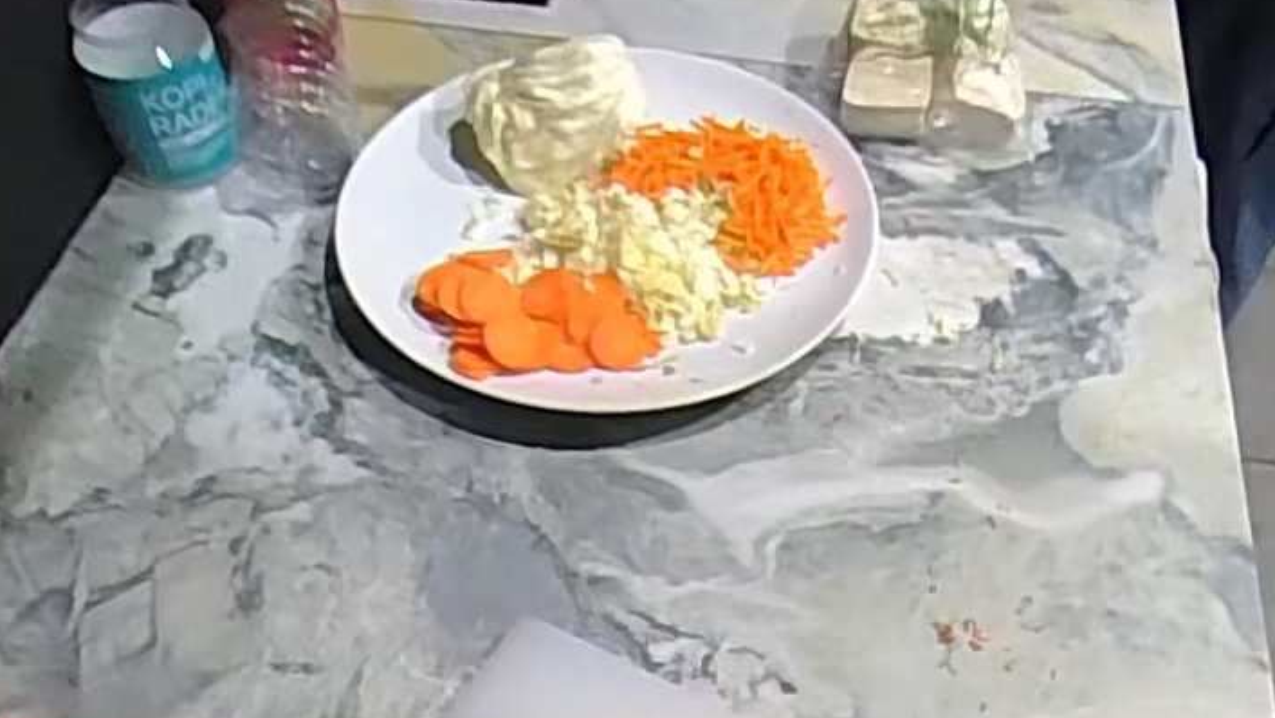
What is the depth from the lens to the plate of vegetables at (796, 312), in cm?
61.1
